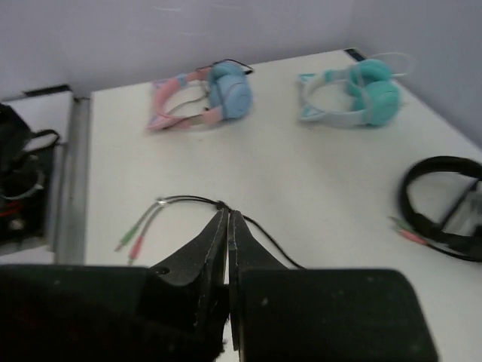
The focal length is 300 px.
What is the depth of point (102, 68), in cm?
70.6
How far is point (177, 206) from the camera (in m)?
0.452
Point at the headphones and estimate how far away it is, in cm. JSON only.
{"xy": [230, 94], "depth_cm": 56.0}
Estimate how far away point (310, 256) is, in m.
0.410
